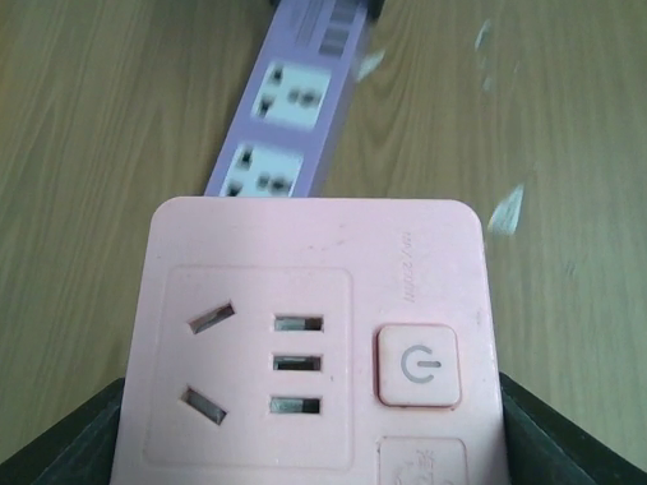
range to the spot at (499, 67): 28 centimetres
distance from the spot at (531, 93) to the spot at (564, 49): 4 centimetres
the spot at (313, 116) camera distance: 25 centimetres
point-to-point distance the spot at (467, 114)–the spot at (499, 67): 4 centimetres
